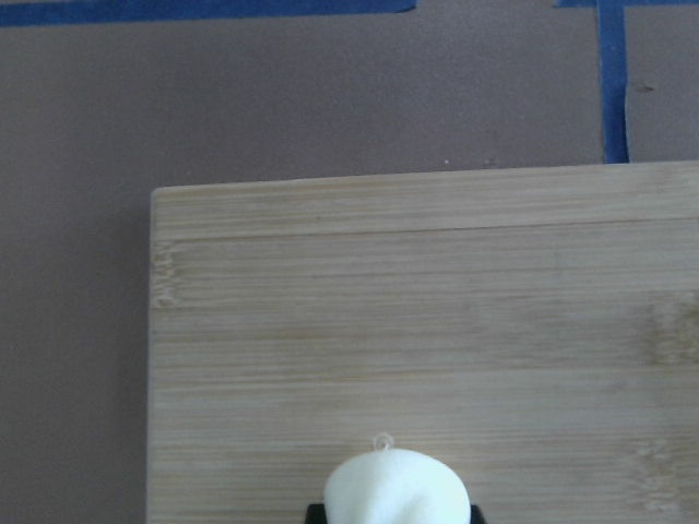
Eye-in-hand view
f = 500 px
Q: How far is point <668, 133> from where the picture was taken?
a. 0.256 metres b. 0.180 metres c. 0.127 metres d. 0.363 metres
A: b
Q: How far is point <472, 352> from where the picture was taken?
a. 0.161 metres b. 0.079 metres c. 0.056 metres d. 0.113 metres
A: a
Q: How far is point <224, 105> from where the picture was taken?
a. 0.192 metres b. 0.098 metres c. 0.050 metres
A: a
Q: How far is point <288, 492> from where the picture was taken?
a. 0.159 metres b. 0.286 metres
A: a
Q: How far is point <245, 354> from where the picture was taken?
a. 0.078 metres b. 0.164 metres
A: b
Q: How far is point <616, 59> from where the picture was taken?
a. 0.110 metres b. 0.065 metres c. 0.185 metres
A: c
